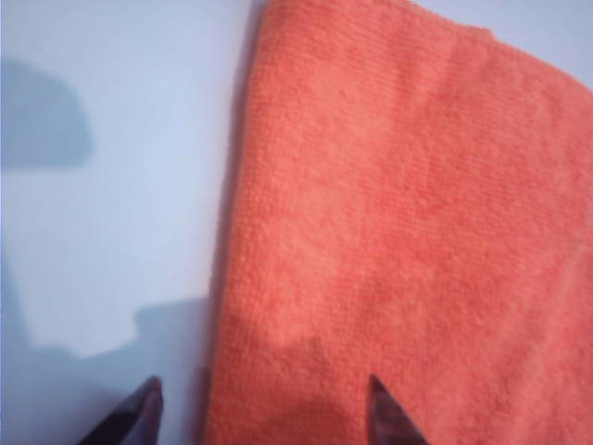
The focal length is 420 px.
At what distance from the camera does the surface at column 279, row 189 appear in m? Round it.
Estimated at 0.12 m.

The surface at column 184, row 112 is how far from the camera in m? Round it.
0.13 m, roughly.

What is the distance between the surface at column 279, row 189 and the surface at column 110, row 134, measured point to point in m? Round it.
I'd say 0.05 m.

